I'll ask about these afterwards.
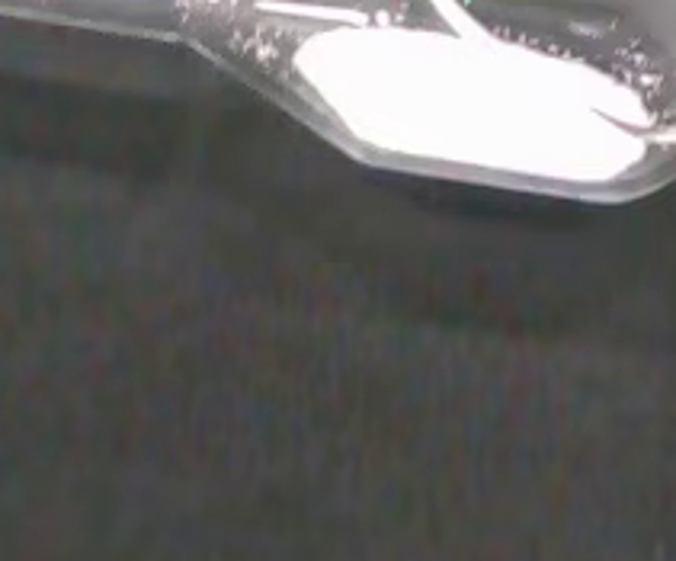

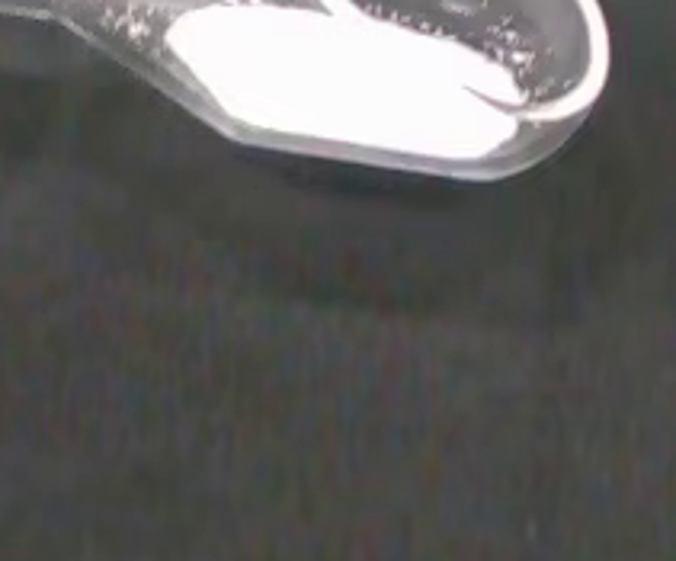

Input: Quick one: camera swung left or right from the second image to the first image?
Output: Left.
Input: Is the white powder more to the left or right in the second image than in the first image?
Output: Left.
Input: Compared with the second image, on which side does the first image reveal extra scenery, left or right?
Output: Left.
